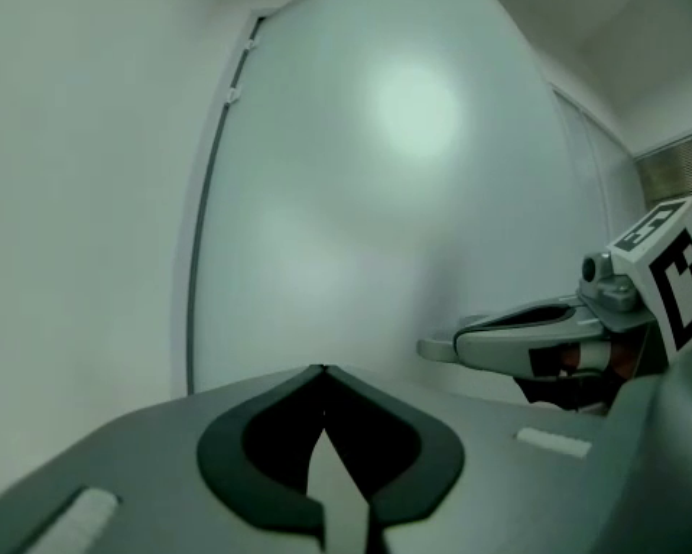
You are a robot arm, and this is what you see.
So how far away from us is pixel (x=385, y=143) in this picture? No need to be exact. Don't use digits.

Six hundred sixty-nine millimetres

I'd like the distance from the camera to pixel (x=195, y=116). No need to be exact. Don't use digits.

Five hundred twenty-one millimetres

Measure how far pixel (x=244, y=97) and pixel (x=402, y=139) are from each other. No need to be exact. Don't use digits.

Six hundred two millimetres

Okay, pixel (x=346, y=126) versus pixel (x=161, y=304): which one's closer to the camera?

Pixel (x=161, y=304)

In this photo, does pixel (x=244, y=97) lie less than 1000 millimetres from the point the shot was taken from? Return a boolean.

True

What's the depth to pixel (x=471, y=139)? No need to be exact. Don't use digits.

Six hundred ninety-seven millimetres

